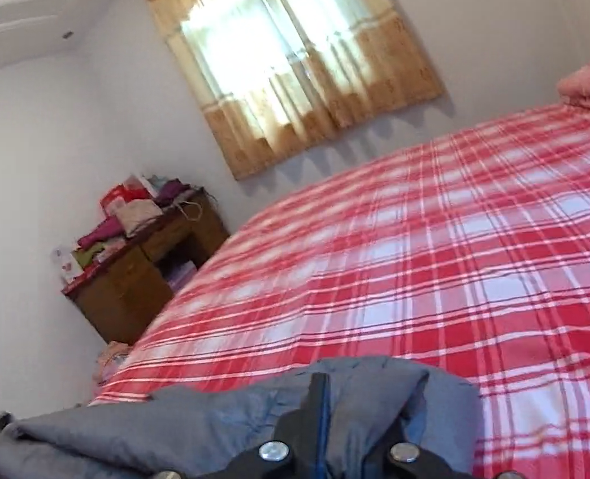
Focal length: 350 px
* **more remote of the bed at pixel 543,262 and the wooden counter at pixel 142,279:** the wooden counter
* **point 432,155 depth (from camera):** 977 millimeters
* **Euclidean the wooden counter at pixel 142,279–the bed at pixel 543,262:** 1985 millimeters
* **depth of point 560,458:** 139 millimeters
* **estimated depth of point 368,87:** 1919 millimeters
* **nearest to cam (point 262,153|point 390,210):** point 390,210
